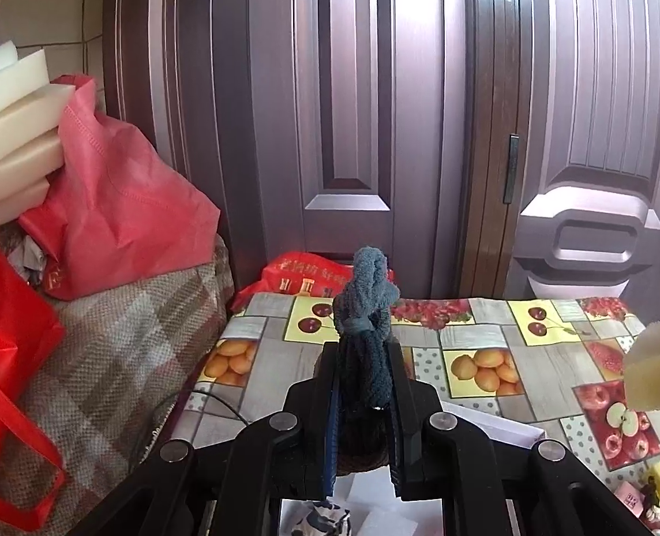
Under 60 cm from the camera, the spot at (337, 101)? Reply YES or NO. NO.
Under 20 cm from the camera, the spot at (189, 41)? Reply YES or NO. NO.
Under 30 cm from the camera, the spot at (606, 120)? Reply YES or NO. NO.
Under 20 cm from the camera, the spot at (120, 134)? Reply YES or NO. NO.
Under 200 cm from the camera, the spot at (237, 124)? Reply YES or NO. YES.
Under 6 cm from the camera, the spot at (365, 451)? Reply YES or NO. NO.
